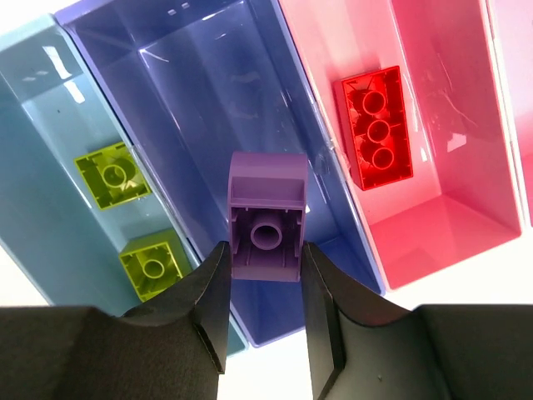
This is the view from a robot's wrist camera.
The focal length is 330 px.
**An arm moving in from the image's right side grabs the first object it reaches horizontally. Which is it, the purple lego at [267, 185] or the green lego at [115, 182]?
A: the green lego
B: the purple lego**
B

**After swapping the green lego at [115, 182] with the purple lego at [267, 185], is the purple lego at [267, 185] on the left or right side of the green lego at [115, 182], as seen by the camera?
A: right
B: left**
B

